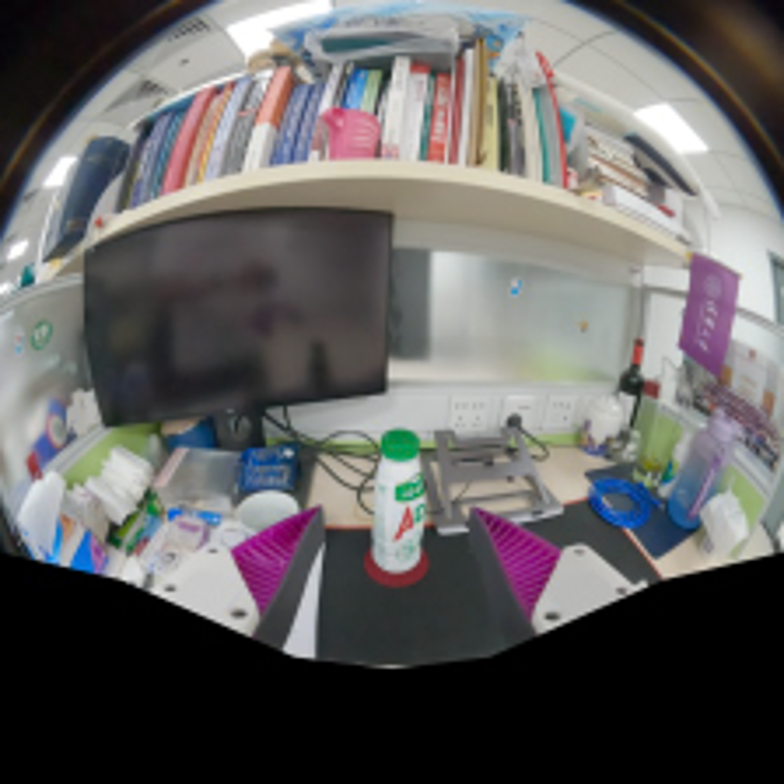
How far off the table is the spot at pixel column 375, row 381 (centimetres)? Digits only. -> 18
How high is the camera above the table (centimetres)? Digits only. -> 35
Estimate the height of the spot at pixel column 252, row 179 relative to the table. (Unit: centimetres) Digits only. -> 49
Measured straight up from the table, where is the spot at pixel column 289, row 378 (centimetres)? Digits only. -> 20
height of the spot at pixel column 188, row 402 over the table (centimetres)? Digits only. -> 19
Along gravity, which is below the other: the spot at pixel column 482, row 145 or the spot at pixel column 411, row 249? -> spot at pixel column 411, row 249
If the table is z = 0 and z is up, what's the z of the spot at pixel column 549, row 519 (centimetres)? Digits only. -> 0
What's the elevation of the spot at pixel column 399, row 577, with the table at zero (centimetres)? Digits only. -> 0
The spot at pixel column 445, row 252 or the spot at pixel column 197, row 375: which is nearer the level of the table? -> spot at pixel column 197, row 375
